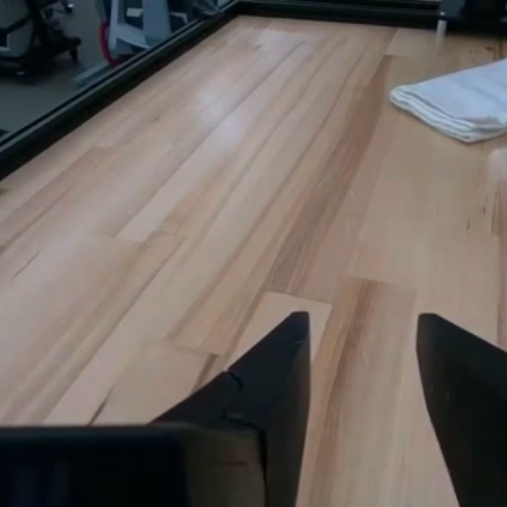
Prompt: How far off is the white cloth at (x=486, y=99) from whoever took this picture?
Response: 450 mm

Prompt: Move the jaws to point at the white cloth: how far each way?
Response: 151 mm to the right, 49 mm up

